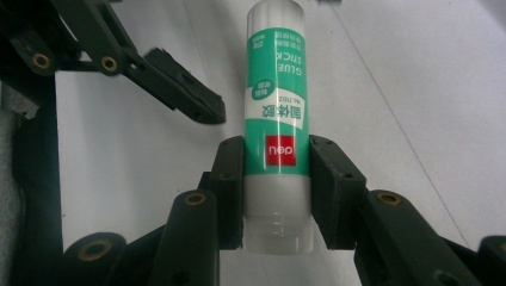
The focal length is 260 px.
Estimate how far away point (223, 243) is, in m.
0.071
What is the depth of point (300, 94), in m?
0.083
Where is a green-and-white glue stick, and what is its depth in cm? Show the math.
Location: (277, 143)
Endpoints: (245, 126), (308, 126)
Size in pixels = 308 - 245 = 63 px
Actual size: about 2.0 cm
Distance from the camera = focal length * actual size / size in pixels = 260 * 2.0 / 63 = 8.3 cm
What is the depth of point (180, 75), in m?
0.109
